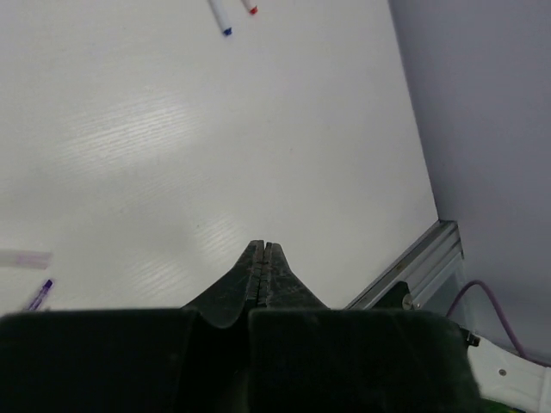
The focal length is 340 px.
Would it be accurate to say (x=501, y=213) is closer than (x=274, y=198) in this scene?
No

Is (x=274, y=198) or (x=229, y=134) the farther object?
(x=274, y=198)

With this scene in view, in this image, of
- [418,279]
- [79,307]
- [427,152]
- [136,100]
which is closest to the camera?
[79,307]

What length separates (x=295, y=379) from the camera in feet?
0.10

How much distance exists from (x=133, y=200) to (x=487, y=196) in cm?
59.0

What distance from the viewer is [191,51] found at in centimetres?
34.2

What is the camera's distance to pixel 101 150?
29.4cm

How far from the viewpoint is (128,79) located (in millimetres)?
306

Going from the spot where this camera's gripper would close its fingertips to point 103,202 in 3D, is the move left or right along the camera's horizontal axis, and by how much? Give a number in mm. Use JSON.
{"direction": "left", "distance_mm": 148}

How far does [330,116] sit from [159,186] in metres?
0.26

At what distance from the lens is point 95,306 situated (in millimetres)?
294

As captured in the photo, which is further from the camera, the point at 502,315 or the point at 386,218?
the point at 502,315

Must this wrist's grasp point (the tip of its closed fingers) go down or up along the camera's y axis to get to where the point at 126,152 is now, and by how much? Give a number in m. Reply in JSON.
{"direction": "up", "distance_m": 0.070}

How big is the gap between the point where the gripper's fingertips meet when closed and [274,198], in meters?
0.26

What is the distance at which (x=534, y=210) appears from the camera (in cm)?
55.8

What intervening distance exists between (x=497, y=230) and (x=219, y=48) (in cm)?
57.3

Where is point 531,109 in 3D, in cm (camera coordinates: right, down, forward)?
(38.3, -15.4, 50.3)

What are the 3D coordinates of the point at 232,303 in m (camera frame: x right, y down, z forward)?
(-0.011, 0.022, 0.081)

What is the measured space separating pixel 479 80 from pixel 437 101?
73 millimetres

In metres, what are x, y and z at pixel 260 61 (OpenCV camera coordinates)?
(-0.021, -0.175, 0.392)

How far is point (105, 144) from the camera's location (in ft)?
0.97

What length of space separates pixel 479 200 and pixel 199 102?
0.53 metres

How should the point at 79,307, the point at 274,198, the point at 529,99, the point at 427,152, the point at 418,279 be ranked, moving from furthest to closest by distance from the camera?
the point at 427,152
the point at 418,279
the point at 529,99
the point at 274,198
the point at 79,307

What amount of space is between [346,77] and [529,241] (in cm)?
43.3

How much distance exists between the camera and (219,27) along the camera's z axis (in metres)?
0.36

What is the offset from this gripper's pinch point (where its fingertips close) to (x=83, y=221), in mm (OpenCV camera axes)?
(-161, -7, 137)

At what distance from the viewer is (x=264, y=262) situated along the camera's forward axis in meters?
0.11
